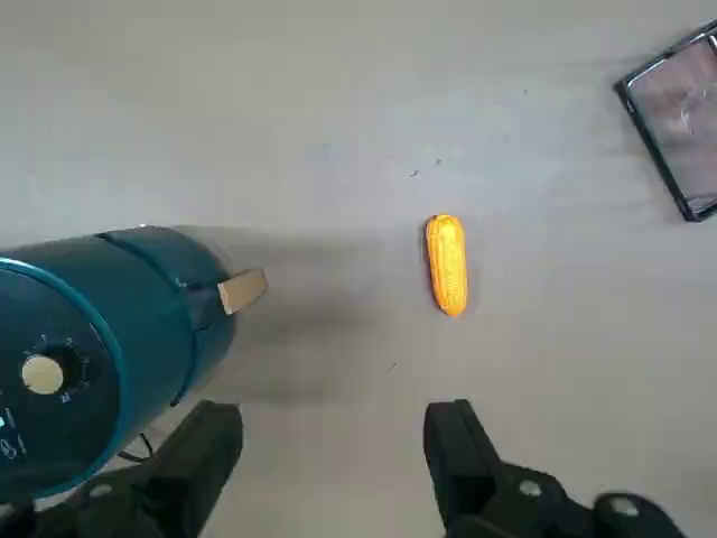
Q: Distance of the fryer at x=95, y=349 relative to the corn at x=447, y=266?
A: My estimate is 38.9 centimeters.
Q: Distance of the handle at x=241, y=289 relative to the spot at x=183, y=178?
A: My estimate is 18.4 centimeters.
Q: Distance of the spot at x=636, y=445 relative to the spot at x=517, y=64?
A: My estimate is 56.0 centimeters.
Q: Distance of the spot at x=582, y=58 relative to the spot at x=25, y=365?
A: My estimate is 67.2 centimeters.
